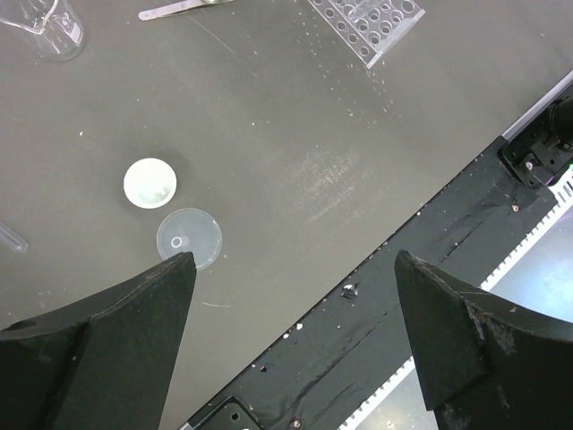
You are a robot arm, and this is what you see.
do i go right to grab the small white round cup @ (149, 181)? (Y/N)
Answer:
N
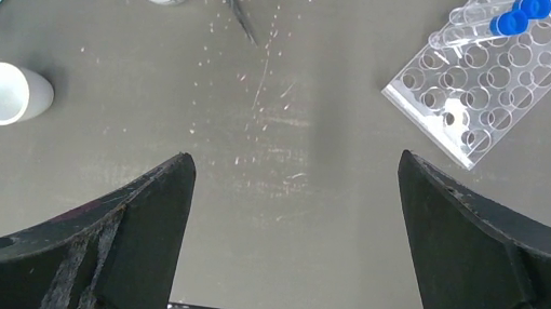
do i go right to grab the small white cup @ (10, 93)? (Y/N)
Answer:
N
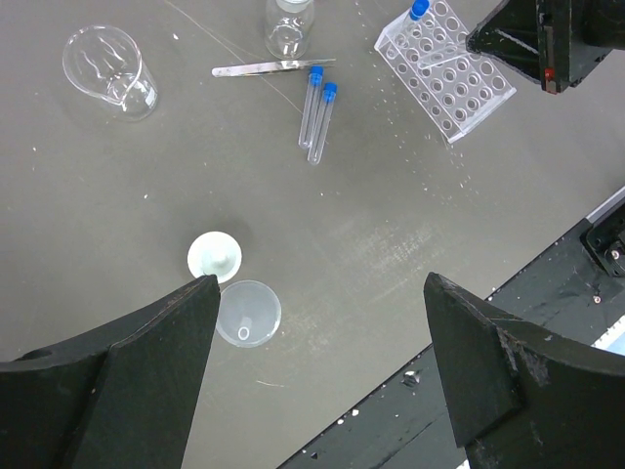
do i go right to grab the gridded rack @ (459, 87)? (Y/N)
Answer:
Y
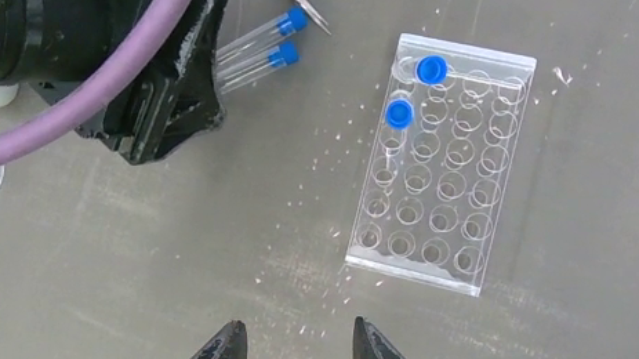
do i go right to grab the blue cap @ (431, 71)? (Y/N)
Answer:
Y
